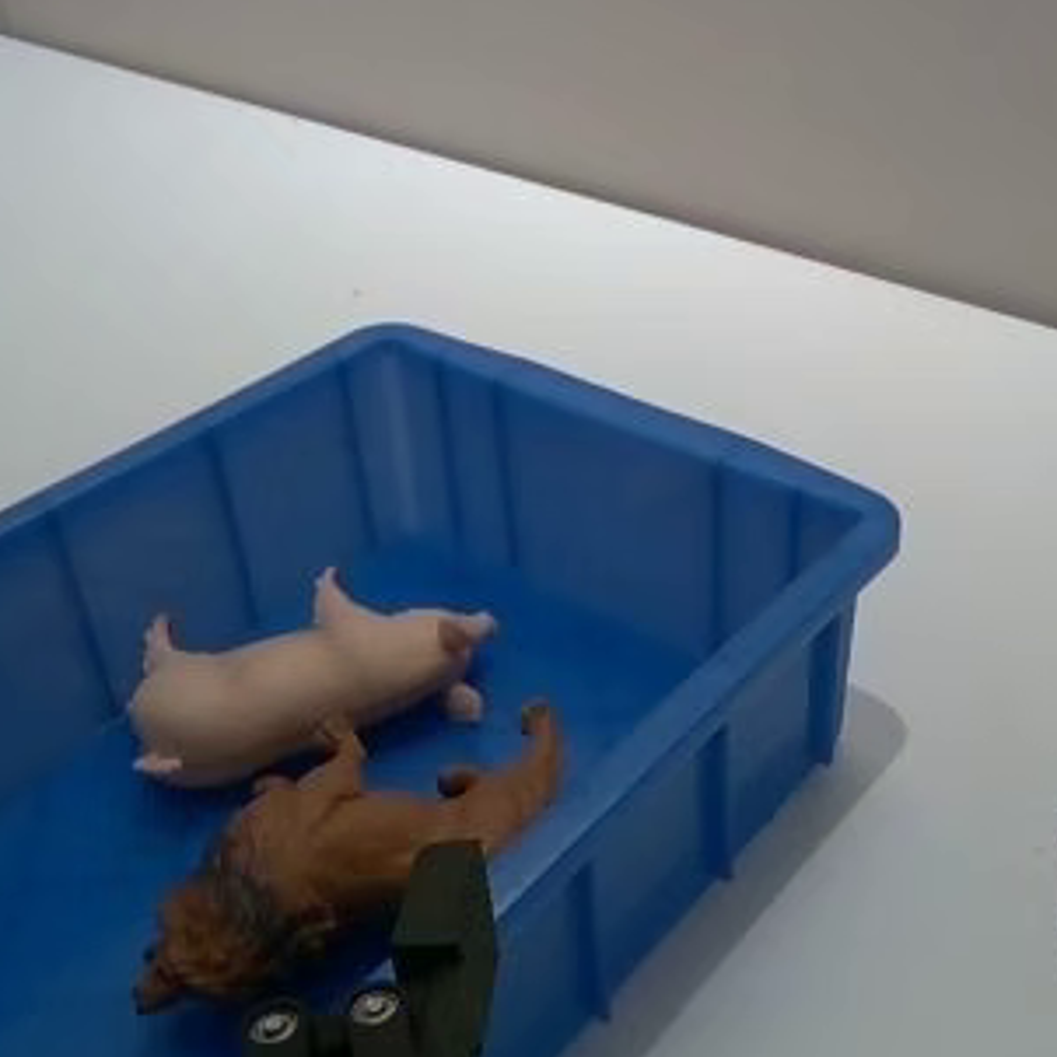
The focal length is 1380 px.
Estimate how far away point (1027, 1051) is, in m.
0.293
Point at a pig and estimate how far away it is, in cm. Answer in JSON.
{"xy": [236, 712], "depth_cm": 33.0}
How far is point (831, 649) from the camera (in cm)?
33.6
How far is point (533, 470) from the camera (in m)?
0.392
